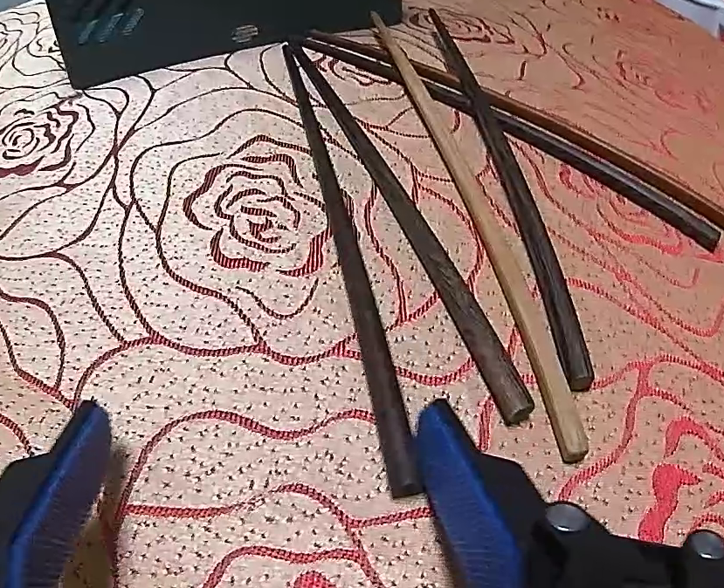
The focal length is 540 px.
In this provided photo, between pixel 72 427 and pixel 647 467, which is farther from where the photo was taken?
pixel 647 467

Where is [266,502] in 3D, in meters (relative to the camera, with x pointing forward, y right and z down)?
(0.115, -0.020, 0.048)

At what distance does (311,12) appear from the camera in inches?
11.16

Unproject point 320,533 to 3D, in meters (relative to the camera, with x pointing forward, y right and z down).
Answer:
(0.111, -0.008, 0.053)

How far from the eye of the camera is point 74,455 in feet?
0.293

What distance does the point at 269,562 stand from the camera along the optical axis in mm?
106

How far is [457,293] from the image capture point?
154mm

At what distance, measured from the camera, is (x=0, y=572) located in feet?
0.189

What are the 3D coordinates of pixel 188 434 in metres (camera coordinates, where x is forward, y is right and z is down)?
(0.125, -0.042, 0.035)

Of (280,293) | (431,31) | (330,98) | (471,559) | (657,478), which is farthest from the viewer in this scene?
(431,31)

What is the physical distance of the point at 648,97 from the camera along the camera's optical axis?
0.263 metres

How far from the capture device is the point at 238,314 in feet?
0.498

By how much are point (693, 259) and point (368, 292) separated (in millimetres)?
127

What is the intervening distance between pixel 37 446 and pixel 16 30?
41.2cm

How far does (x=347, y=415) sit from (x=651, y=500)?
0.083m

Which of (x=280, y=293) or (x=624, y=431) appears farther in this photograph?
(x=280, y=293)

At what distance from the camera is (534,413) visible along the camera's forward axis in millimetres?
133

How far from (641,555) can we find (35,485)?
10.3cm

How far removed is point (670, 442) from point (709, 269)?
0.080m

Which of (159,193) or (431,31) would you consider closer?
(159,193)

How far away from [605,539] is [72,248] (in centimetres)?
17.8

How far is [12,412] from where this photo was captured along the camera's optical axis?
4.87 inches

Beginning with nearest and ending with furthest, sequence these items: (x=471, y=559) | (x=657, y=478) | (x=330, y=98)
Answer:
(x=471, y=559)
(x=657, y=478)
(x=330, y=98)
